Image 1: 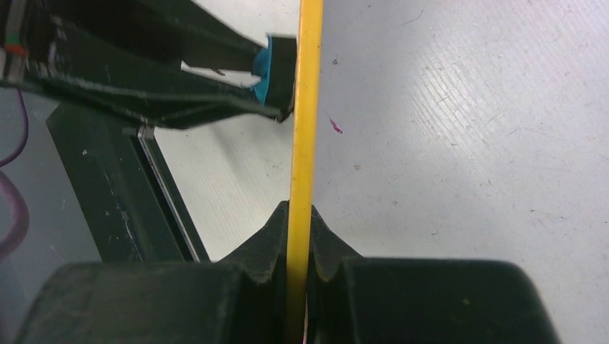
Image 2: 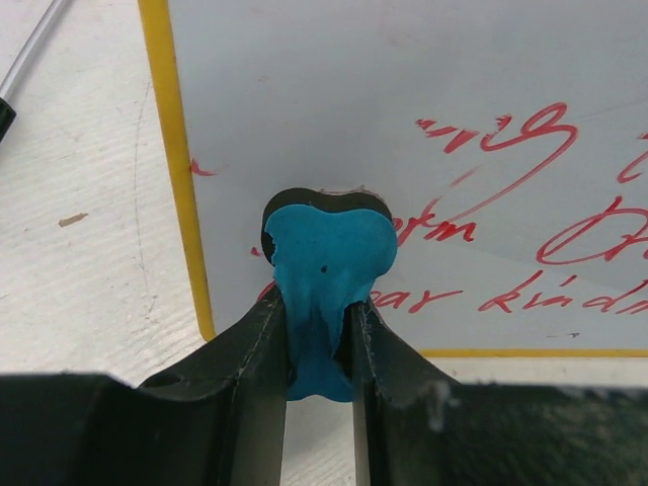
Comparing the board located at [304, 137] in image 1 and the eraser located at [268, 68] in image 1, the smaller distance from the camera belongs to the board.
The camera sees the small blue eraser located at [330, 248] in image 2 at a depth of 12.1 cm.
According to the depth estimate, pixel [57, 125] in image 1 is 43.5 cm from the camera.
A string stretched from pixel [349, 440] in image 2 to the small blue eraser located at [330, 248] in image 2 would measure 11.8 cm.
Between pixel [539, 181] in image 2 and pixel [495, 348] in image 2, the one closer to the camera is pixel [539, 181] in image 2.
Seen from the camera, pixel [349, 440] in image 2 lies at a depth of 19.8 cm.
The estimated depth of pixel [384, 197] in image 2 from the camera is 13.1 cm.
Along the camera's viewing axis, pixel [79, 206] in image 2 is 20.4 cm out.
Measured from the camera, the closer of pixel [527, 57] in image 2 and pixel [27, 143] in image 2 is pixel [527, 57] in image 2.
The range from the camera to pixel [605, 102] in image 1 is 20.2 cm.
